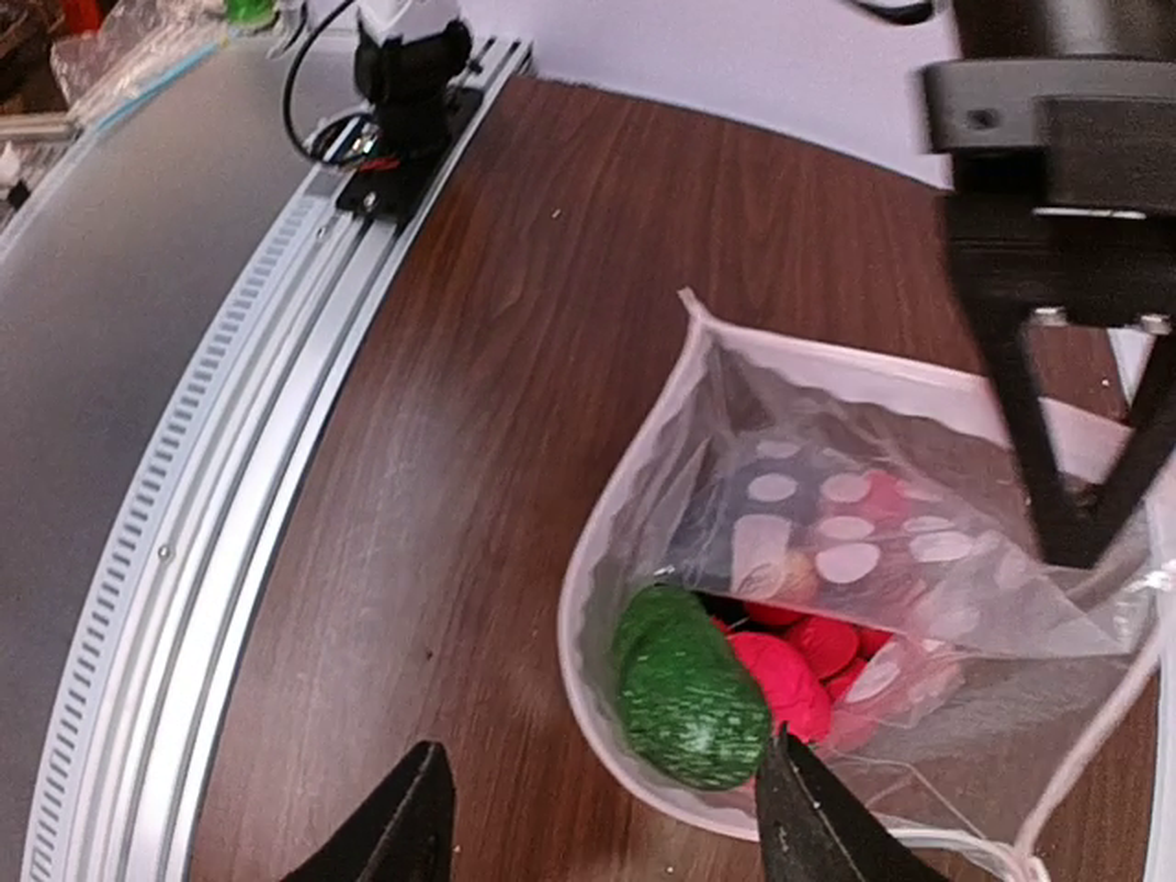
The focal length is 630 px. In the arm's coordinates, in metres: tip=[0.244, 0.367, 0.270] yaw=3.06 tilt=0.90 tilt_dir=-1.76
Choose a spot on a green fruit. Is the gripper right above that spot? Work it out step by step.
Green fruit: at (695, 715)
Where the gripper would land: (543, 746)
Error right in the picture ~ 0.026 m
Error up in the picture ~ 0.010 m
Picture right, in the arm's axes = (cos(yaw), sin(yaw)) = (cos(3.06), sin(3.06)) = (-0.997, 0.082)
Picture up, in the arm's axes = (-sin(yaw), cos(yaw)) = (-0.082, -0.997)
Move = error right * picture right + error up * picture up = 0.026 * (-0.997, 0.082) + 0.010 * (-0.082, -0.997) = (-0.027, -0.008) m
Goal = tip + move = (0.244, 0.367) + (-0.027, -0.008) = (0.217, 0.359) m
Length of the move = sqrt((-0.027)**2 + (-0.008)**2) = 0.028 m
Lined up (within 0.02 m)? 0.028 >= 0.02, so no
